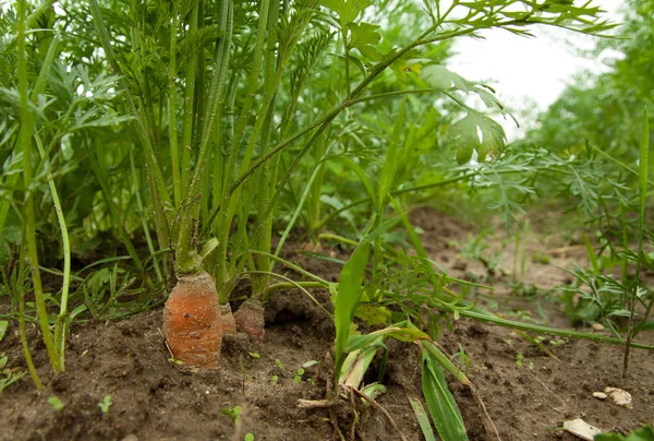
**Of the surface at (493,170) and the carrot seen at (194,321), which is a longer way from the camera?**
It would be the surface at (493,170).

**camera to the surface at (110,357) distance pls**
49.6 centimetres from the camera.

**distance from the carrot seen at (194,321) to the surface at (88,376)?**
Straight line: 7.2 centimetres.

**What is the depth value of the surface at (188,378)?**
Somewhere near 51.2 centimetres.

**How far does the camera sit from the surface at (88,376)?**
The camera is 48.1 centimetres from the surface at (88,376).

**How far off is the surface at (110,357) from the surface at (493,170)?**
Best guess: 34.2 centimetres.

